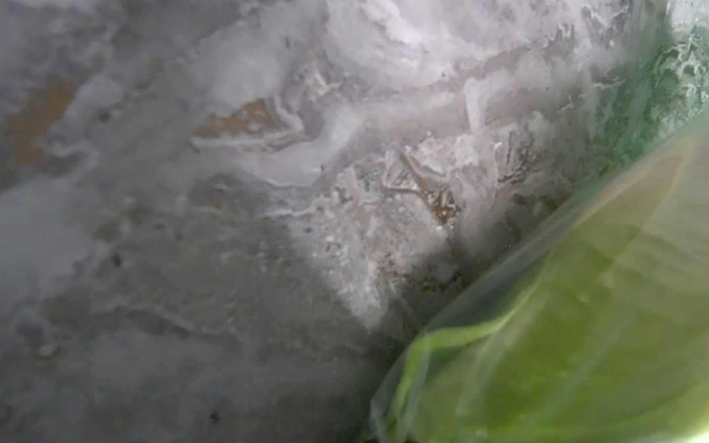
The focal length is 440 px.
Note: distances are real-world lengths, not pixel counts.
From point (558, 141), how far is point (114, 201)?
0.12 meters

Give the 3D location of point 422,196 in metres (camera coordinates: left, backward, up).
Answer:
(-0.017, -0.105, 0.006)

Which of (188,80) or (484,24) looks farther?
(484,24)

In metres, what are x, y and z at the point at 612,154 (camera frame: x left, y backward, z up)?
(-0.098, -0.158, 0.024)

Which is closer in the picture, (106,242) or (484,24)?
(106,242)

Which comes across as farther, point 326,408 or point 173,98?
point 326,408

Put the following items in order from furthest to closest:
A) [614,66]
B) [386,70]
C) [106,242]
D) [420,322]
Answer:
[614,66], [420,322], [386,70], [106,242]

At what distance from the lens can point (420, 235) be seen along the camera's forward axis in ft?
0.35

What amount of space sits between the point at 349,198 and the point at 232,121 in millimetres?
28

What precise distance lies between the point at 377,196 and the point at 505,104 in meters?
0.05

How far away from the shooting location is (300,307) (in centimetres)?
9.2

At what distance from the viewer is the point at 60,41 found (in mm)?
62

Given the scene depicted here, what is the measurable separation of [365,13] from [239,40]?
0.085 feet

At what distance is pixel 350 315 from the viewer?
100 mm

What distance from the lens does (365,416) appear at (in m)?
0.11

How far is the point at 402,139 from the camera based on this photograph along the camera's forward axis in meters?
0.10

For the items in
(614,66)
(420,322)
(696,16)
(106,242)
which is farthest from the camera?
(696,16)

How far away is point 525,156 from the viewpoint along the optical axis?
0.13 m

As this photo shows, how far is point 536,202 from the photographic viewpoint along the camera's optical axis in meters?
0.14

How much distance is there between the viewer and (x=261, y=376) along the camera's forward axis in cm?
9.0

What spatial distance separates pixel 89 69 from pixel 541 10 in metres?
0.11

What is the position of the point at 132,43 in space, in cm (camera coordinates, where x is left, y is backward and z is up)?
(3.1, -6.7, 2.4)

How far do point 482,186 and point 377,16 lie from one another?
0.05 m
